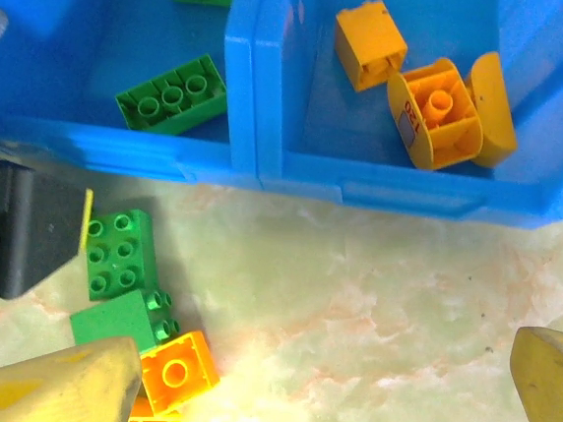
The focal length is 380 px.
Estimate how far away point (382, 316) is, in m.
0.226
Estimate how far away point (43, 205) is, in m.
0.166
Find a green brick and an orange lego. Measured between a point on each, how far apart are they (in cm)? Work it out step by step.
Green brick: pixel (187, 96), depth ~ 23.7 cm
Orange lego: pixel (178, 368), depth ~ 20.0 cm
Difference across the image ~ 15.3 cm
Depth difference = 23.7 - 20.0 = 3.7 cm
Distance = sqrt(difference across the image**2 + depth difference**2) = sqrt(15.3**2 + 3.7**2) = 15.7 cm
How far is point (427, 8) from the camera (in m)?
0.277
